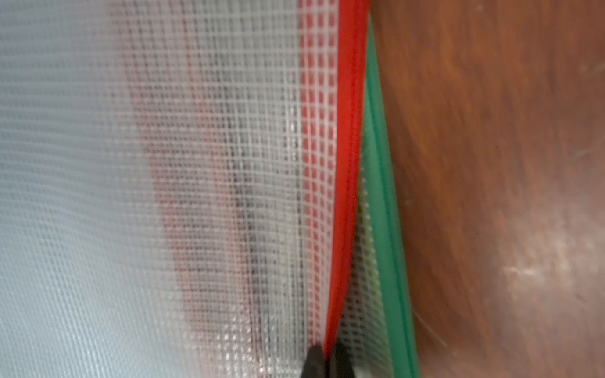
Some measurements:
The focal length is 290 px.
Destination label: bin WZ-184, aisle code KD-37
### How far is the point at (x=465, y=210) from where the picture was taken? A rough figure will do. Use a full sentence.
The camera is separated from the point at (x=465, y=210) by 7 centimetres.

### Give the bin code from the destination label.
The bin code is WZ-184.

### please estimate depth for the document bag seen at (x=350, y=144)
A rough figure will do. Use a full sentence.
Seen from the camera, the document bag seen at (x=350, y=144) lies at a depth of 7 centimetres.

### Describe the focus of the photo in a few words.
Soft and somewhat blurry.

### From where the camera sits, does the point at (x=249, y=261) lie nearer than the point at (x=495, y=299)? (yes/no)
No.

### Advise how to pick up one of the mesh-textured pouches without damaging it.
Pinch its edge gently and lift slowly so the flexible material doesn't crease or tear.

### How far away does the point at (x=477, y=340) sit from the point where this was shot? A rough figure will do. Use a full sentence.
From the viewpoint of this photo, the point at (x=477, y=340) is 8 centimetres away.

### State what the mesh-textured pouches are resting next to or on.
They appear to be on a brown, shiny wood-like surface.

